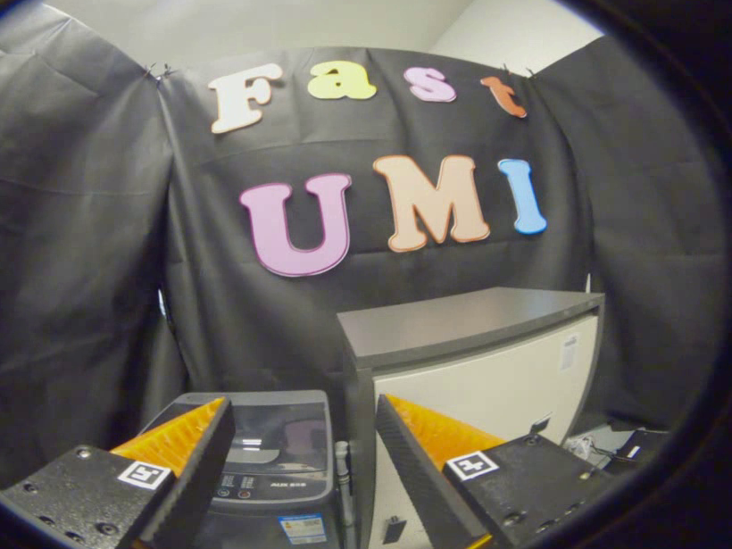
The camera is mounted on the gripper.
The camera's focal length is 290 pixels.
- point (138, 113) z-depth (metres): 0.563
- deeper of point (232, 380) and the small grey top-loading washing machine at (274, 482): point (232, 380)
- point (363, 390) depth (metres): 0.235
- point (112, 178) depth (from camera) (metres): 0.486
- camera depth of point (327, 405) (metres): 0.511
- distance point (138, 113) to the small grey top-loading washing machine at (274, 482) (metres): 1.116
